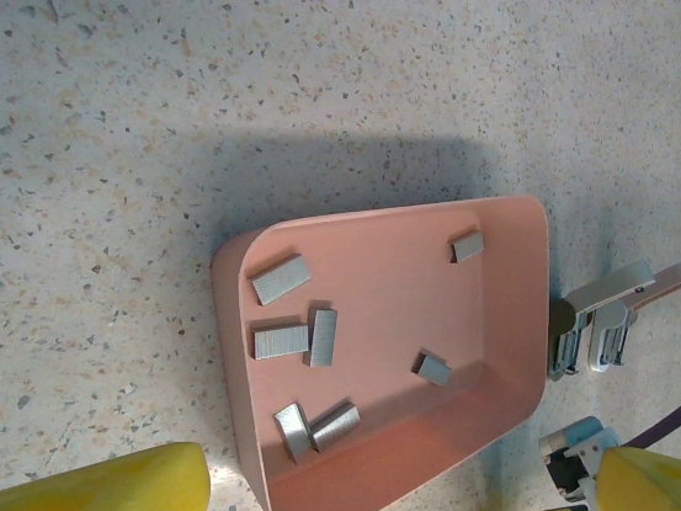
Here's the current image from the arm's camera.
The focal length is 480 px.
Operator: Is the stapler at column 604, row 323 rightward of where the gripper currently is? Write 1 for yes and 0 for no.
Robot: 1
Operator: Is the pink tray at column 517, row 307 leftwards compared to the claw? Write 1 for yes and 0 for no.
Robot: 0
Operator: What forward advance puts the fingertips level with the pink tray at column 517, row 307, in millimeters?
Robot: 187
Operator: In gripper-forward terms, how far away is the stapler at column 604, row 323 from the tips, in millimeters?
Robot: 284
